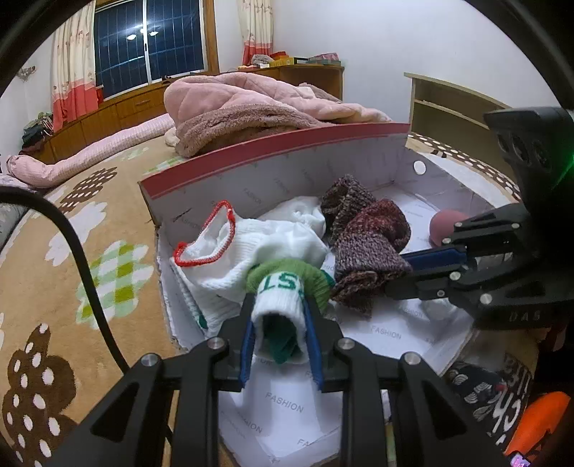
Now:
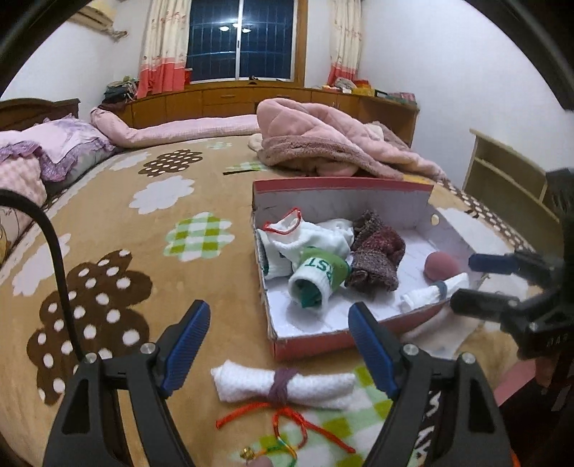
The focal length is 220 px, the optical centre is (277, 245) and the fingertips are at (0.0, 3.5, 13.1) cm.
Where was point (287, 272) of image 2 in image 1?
[235, 315]
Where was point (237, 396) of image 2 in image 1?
out of view
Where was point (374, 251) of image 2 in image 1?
[374, 234]
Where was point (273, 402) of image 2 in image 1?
out of view
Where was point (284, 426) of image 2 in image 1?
out of view
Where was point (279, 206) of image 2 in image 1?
[196, 207]
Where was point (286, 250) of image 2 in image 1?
[223, 289]
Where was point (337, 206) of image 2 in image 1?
[288, 180]
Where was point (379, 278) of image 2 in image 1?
[396, 276]
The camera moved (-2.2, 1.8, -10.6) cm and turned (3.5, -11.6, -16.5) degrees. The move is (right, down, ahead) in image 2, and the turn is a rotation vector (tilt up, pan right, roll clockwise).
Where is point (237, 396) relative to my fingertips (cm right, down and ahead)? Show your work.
Match in image 1: out of view, so can't triangulate
Estimated depth ≈ 13.0 cm
Right of the camera ≈ -2.9 cm
Down from the camera ≈ 10.9 cm
From the fingertips = (right, down, depth) - fingertips = (-2.9, 10.9, 13.0) - (0.0, 3.5, 13.1) = (-2.9, 7.4, -0.1) cm
Between the fingers? no
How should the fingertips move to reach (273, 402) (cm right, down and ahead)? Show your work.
Match in image 1: out of view, so can't triangulate
Estimated depth ≈ 12.9 cm
Right of the camera ≈ -0.2 cm
Down from the camera ≈ 11.2 cm
From the fingertips = (right, down, depth) - fingertips = (-0.2, 11.2, 12.9) - (0.0, 3.5, 13.1) = (-0.2, 7.7, -0.2) cm
Between the fingers? no
